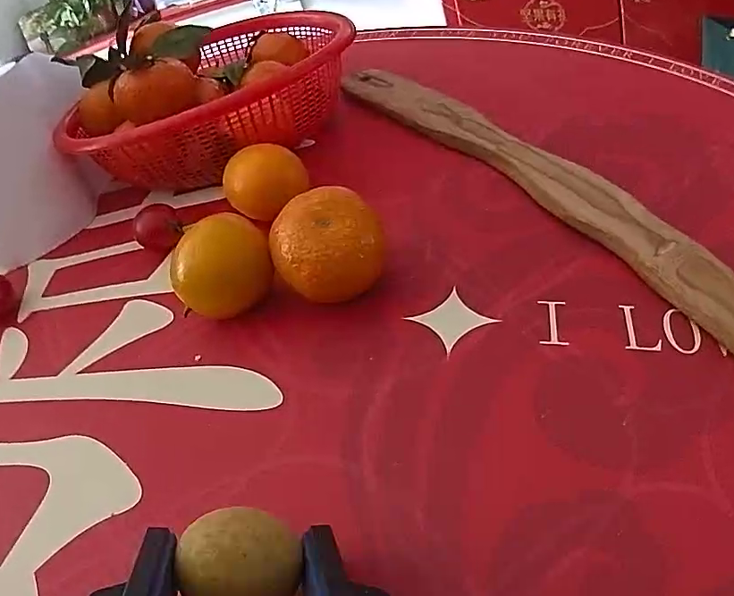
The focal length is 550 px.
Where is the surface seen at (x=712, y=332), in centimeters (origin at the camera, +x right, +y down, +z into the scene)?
(10.9, 0.5, 14.9)

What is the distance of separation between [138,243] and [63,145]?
2.61 inches

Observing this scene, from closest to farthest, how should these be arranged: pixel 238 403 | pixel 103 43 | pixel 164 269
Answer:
pixel 238 403
pixel 164 269
pixel 103 43

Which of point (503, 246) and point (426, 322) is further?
point (503, 246)

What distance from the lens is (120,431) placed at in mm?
162

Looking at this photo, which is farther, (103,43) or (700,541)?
(103,43)

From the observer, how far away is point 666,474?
4.85 inches

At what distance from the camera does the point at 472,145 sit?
0.238 metres

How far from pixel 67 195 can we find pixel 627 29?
1315mm

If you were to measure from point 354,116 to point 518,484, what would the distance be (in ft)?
0.743

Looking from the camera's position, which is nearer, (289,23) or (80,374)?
(80,374)

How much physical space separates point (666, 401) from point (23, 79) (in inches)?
12.16

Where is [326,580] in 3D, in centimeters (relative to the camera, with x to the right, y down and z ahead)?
(-0.6, 5.0, 9.0)

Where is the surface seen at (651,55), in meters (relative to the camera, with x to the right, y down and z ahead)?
(0.203, -0.172, 0.321)

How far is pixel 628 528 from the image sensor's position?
4.52 inches

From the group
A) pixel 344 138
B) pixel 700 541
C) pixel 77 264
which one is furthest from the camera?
pixel 344 138

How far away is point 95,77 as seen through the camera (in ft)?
0.874

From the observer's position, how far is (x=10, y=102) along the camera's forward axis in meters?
0.222

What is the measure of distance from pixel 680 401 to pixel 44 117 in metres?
0.303

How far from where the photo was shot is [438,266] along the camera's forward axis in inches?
7.60

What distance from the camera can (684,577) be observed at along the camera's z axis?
103 mm

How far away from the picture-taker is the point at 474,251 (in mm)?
196

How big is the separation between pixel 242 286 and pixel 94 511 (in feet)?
0.280
